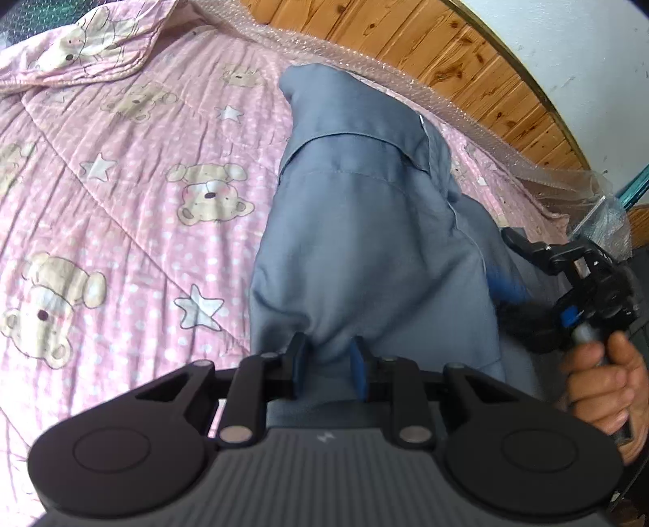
Can you tell me whether the surface at (248, 44) or the surface at (245, 283) is closer to the camera? Answer: surface at (245, 283)
depth of the surface at (487, 73)
Measure in cm. A rough figure will do. Answer: 42
How far away from the viewer does the surface at (181, 71) sit? Measure in cm. A rough figure will do. Answer: 23
What is the depth value of the surface at (320, 354)? Measure in cm. A rough figure will do. Answer: 14
Which one is farther, camera-wise: the surface at (130, 309) or the surface at (575, 330)? Answer: surface at (575, 330)
